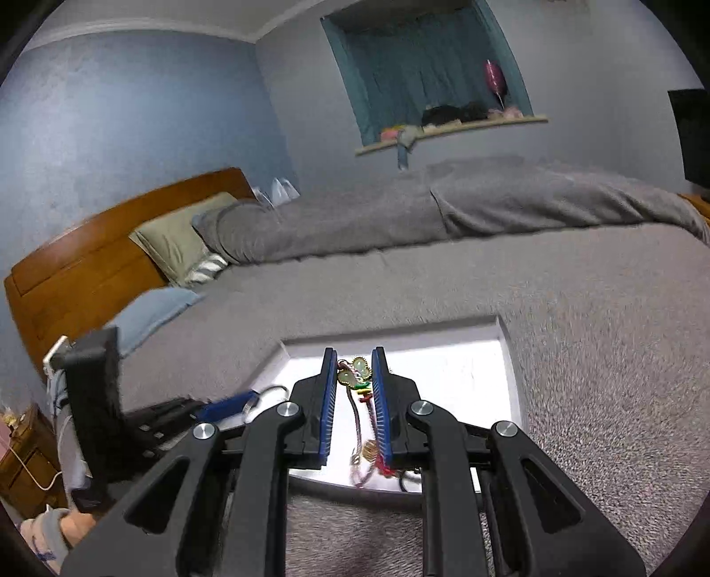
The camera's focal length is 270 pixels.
1. From the spot at pixel <396, 111>, how far is the spot at pixel <445, 290>?
[A] 54.8 cm
[B] 117.8 cm
[C] 545.0 cm
[D] 253.4 cm
[D]
2. From the spot at pixel <274, 384>, how far is the spot at pixel <222, 125>?
[A] 118.9 cm
[B] 210.7 cm
[B]
3. From the spot at pixel <469, 321>, how far is the spot at pixel <387, 158>?
[A] 209.0 cm
[B] 680.5 cm
[C] 309.8 cm
[D] 459.1 cm
[A]
4. Need to know the nearer one: the spot at pixel <222, 125> or the spot at pixel <445, 290>.
[A] the spot at pixel <445, 290>
[B] the spot at pixel <222, 125>
[A]
